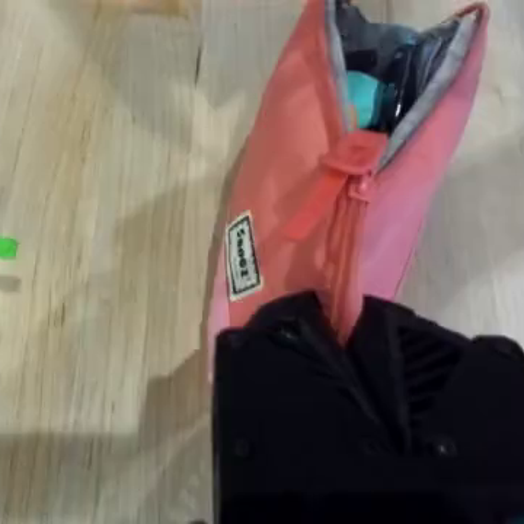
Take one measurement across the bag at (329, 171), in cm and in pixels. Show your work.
Actual span ≈ 7.8 cm
Endpoints: (248, 141), (427, 209)
Apparent span = sqrt((427 - 248)^2 + (209 - 141)^2) = 191 px
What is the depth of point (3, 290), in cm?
25.4
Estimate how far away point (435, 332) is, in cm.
16.8
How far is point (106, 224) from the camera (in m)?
0.277
